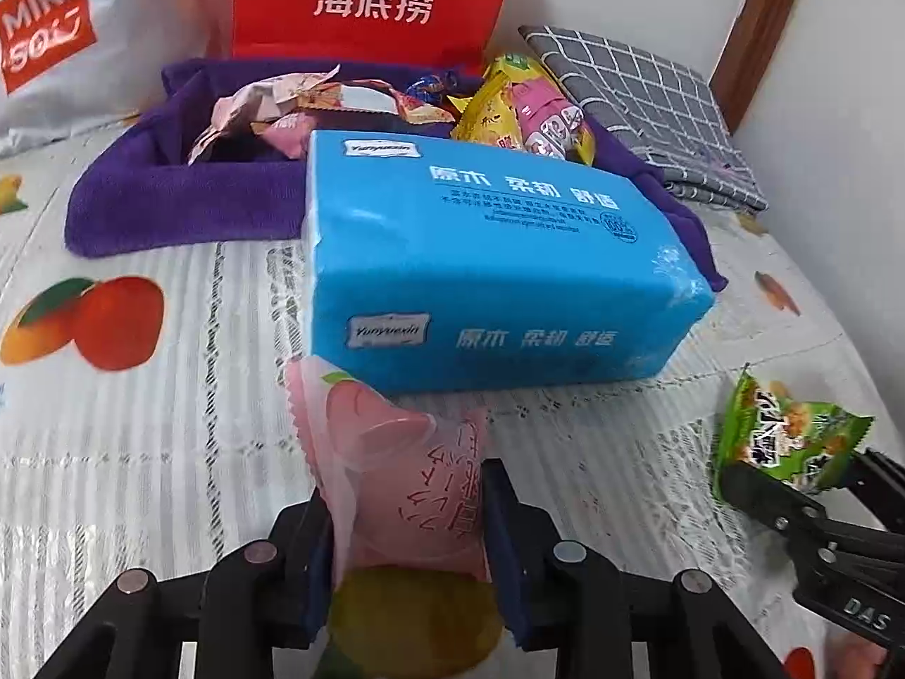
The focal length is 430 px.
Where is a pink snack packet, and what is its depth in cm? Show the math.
Pixel: (394, 473)
Endpoints: (312, 472), (480, 465)
Size in pixels = √((480 - 312)² + (472 - 465)²) = 168 px
Actual size ≈ 4.3 cm
Depth = focal length · actual size / size in pixels = 430 · 4.3 / 168 = 11.0 cm
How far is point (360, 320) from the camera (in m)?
0.119
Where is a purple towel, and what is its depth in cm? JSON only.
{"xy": [136, 196], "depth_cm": 15.3}
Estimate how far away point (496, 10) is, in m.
0.282
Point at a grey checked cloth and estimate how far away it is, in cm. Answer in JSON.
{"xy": [660, 108], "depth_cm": 39.8}
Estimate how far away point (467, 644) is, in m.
0.101
